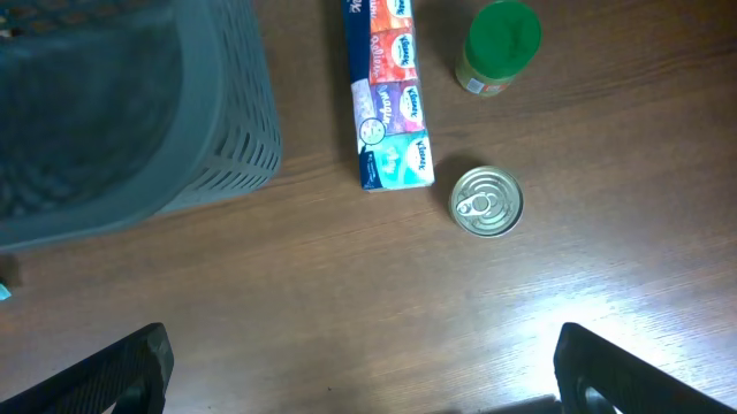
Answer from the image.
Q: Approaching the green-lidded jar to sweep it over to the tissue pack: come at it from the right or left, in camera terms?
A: right
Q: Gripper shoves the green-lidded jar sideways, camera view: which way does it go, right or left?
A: right
